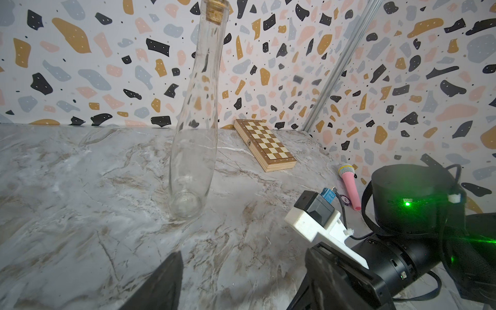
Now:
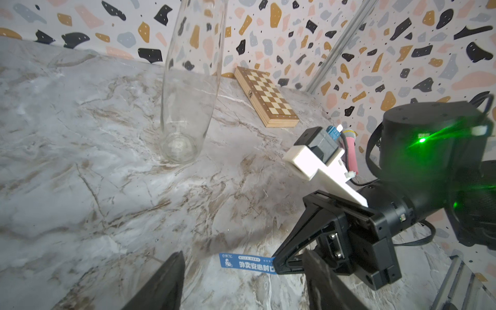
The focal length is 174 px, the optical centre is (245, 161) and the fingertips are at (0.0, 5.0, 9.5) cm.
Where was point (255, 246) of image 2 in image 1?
[260, 299]
